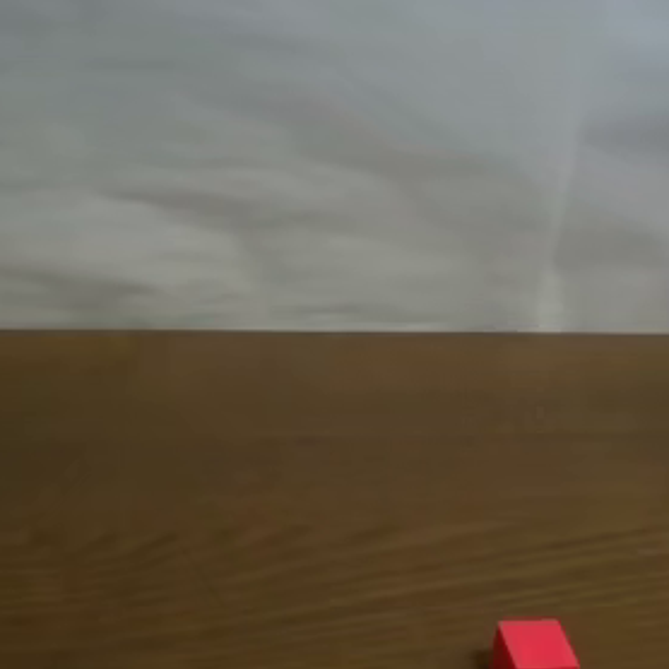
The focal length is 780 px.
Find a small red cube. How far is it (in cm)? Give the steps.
Position in the image: (535, 667)
Edges: (492, 666), (578, 666)
Span in pixels = 578 − 492 = 86 px
Real span ≈ 3.4 cm
Depth = focal length × real span / span in pixels = 780 × 3.4 / 86 = 30.8 cm
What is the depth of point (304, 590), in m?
0.374
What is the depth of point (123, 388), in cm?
54.8
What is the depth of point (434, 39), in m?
0.547
